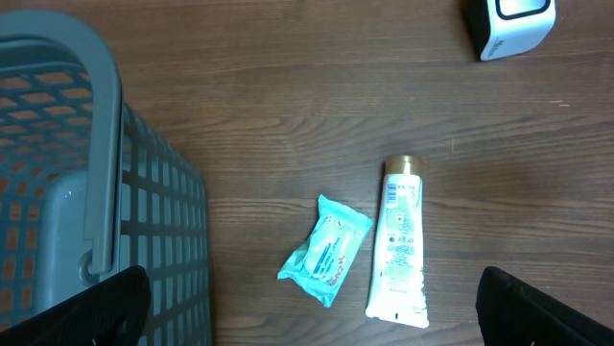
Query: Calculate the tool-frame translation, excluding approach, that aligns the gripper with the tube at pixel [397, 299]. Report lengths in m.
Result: 0.111 m to the right, then 0.236 m down
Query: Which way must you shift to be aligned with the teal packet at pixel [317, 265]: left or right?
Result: right
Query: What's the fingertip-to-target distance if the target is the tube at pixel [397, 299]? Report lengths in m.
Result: 0.332 m
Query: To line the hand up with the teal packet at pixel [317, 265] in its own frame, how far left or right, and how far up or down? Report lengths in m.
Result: 0.011 m to the right, then 0.209 m down
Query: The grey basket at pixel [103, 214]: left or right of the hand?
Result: left
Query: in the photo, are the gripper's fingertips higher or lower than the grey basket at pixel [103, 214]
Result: lower
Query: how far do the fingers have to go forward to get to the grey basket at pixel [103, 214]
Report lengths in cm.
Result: 7.0 cm
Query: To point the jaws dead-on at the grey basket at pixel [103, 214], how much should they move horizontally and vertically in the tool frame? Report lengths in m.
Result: 0.111 m to the left, then 0.022 m down
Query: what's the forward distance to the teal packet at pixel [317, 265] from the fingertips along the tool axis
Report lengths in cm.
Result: 23.6 cm
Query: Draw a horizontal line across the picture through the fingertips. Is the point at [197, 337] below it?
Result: yes
